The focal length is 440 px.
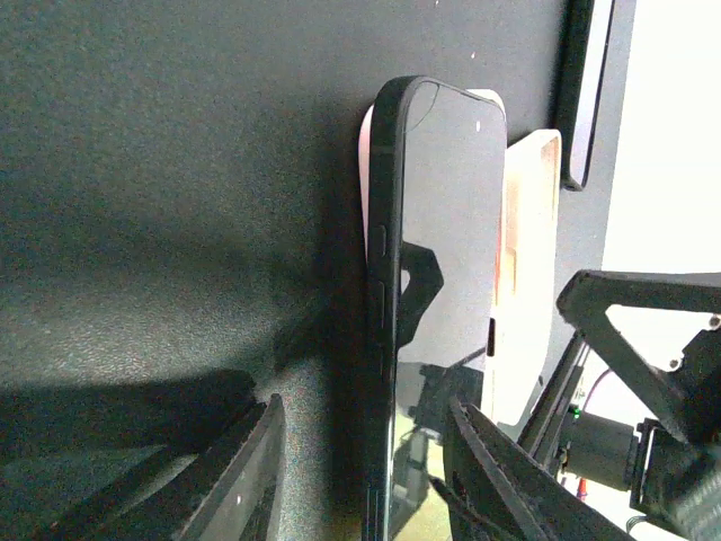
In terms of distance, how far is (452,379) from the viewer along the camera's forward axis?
132 millimetres

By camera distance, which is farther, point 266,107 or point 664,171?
point 664,171

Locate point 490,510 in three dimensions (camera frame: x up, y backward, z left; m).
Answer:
(-0.034, -0.064, -0.019)

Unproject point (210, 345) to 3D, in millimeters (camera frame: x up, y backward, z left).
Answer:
(-13, -81, 28)

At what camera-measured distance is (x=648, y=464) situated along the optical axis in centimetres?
38.4

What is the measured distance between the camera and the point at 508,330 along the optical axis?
218 mm

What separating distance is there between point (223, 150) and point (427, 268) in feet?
0.182

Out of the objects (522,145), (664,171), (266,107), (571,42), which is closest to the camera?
(266,107)

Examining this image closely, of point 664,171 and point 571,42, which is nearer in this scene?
point 571,42

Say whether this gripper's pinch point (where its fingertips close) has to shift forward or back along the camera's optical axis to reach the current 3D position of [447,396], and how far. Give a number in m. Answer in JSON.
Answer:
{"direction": "forward", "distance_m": 0.036}

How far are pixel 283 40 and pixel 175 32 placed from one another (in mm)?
23

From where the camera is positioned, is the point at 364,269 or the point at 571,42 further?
the point at 571,42

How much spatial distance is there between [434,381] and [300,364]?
0.131ft

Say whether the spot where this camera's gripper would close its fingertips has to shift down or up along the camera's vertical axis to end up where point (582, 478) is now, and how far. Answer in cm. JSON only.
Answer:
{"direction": "down", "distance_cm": 16.3}

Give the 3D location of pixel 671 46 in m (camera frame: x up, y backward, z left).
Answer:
(0.287, -0.554, -0.392)

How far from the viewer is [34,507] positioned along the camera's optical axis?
6.0 centimetres

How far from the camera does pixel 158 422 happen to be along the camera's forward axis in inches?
2.92

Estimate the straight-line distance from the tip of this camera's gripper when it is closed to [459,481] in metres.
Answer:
0.023

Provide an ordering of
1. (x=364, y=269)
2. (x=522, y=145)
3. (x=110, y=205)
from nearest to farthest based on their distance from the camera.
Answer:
(x=110, y=205) → (x=364, y=269) → (x=522, y=145)

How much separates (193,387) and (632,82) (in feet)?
2.279

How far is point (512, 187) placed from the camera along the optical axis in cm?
18.7

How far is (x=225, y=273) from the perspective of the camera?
8.1 centimetres

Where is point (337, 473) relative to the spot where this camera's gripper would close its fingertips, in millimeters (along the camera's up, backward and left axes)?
(-22, -27, 7)

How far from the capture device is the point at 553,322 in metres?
0.362

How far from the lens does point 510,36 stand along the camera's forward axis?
0.183 meters

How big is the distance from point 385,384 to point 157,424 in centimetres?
4.9

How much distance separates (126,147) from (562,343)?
43.0 cm
